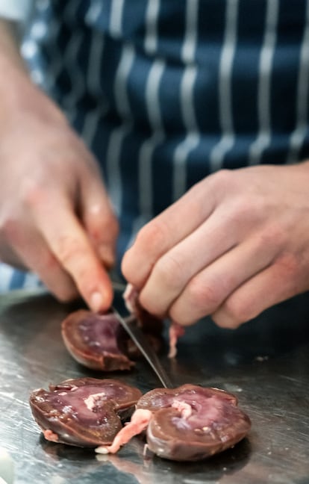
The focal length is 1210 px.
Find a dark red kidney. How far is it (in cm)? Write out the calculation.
Location: (83, 409)
Edges: (33, 417), (135, 403)
Size in pixels = sqrt((135 - 33)^2 + (417 - 403)^2) = 103 px
True size: about 5.7 cm
Depth = focal length * true size / size in pixels = 1210 * 5.7 / 103 = 67.0 cm
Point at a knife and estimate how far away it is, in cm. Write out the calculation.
Location: (139, 337)
Edges: (114, 287), (169, 388)
Size in pixels = sqrt((169 - 114)^2 + (388 - 287)^2) = 115 px
True size: about 7.3 cm
Depth = focal length * true size / size in pixels = 1210 * 7.3 / 115 = 76.8 cm
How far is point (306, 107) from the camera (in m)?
0.889
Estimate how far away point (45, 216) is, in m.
0.822
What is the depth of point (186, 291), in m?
0.748
